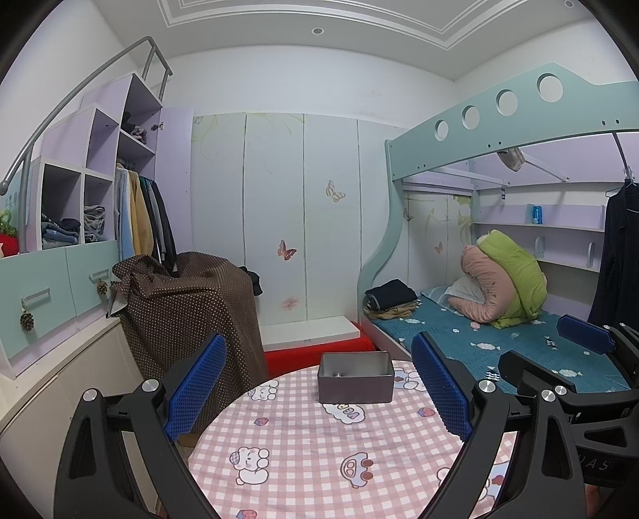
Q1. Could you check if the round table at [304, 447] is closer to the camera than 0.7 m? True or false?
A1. True.

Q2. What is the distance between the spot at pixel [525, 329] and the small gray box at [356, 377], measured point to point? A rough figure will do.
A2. ~1.4 m

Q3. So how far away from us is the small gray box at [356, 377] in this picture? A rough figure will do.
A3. Maybe 0.4 m.

